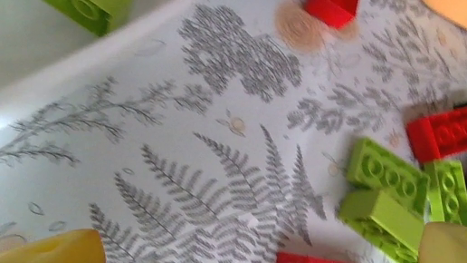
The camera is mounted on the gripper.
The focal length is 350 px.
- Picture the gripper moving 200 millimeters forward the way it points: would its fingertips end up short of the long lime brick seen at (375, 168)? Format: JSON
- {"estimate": false}
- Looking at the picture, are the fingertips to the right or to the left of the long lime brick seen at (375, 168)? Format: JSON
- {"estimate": "left"}
